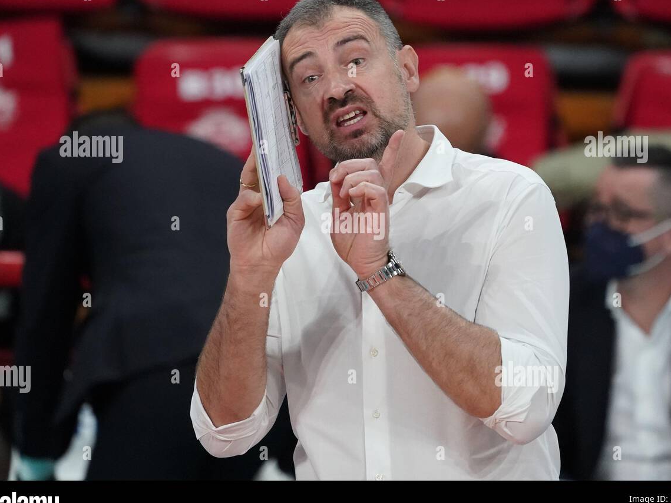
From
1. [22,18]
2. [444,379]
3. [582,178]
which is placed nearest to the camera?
[444,379]

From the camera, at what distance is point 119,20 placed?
238 inches

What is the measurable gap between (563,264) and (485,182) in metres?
0.21

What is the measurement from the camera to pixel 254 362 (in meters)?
2.47

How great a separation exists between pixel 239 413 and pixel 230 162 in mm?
1028

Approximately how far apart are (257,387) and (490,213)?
38cm

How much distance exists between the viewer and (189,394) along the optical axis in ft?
10.3

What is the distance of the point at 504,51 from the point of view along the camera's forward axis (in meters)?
5.70

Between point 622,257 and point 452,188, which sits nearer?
point 452,188

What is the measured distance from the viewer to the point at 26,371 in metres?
3.37

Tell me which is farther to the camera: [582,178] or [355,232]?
[582,178]

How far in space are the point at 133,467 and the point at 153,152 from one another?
617mm

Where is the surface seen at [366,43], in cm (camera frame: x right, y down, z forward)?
(4, -28, 265)

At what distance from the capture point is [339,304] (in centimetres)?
265

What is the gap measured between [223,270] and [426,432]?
885 millimetres

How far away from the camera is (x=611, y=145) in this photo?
4.84m

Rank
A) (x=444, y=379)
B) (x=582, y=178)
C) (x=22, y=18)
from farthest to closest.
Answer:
(x=22, y=18), (x=582, y=178), (x=444, y=379)

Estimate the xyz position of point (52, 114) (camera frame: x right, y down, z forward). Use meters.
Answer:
(-0.84, -0.41, 5.89)

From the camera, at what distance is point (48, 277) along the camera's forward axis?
10.9 feet

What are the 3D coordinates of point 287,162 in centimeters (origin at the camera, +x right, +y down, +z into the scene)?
(-6, -11, 254)

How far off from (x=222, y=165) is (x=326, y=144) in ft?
2.80

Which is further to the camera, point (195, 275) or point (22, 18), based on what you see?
point (22, 18)

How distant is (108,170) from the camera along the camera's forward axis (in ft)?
11.0
